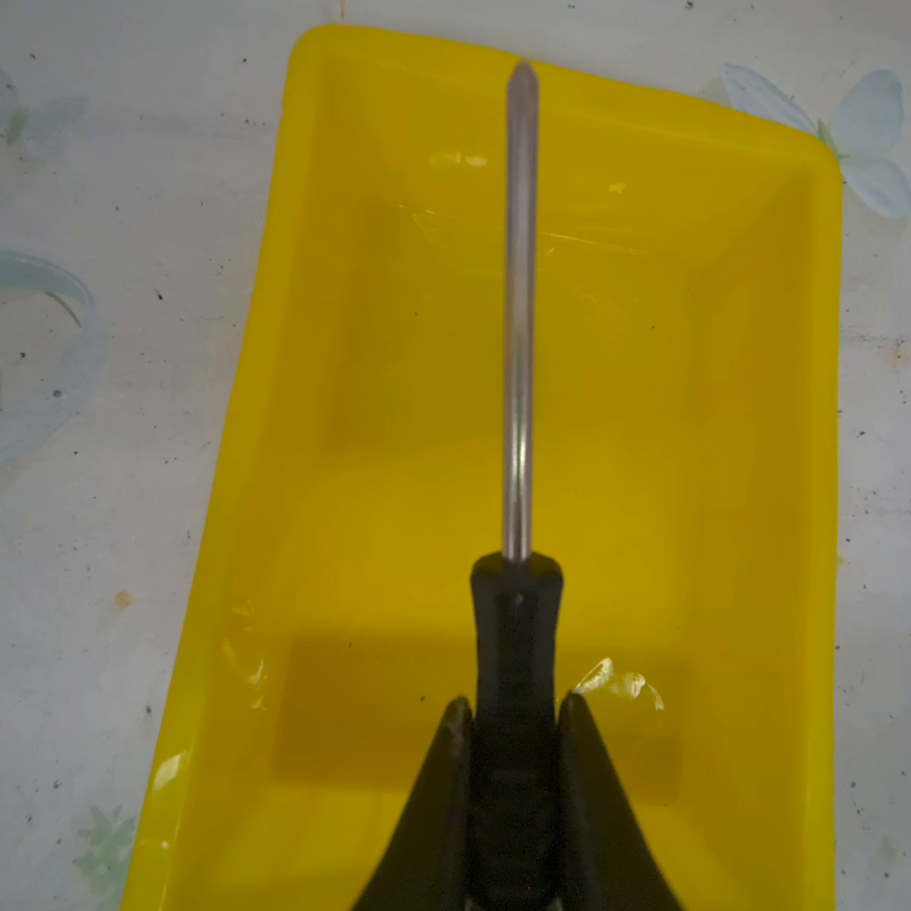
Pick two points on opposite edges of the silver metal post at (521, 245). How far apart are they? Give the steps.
Actual size: about 8.2 cm
Edge pixels: (518, 562), (523, 61)
Apparent size = sqrt((523 - 518)^2 + (562 - 61)^2) = 501 px
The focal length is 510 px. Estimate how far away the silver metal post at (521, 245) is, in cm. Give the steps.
Distance from the camera = focal length * actual size / apparent size = 510 * 8.2 / 501 = 8.3 cm
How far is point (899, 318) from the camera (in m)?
0.27
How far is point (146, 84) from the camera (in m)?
0.23
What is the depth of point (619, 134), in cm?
17.0
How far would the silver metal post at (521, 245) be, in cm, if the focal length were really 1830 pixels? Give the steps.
Distance from the camera = focal length * actual size / apparent size = 1830 * 8.2 / 501 = 30.0 cm
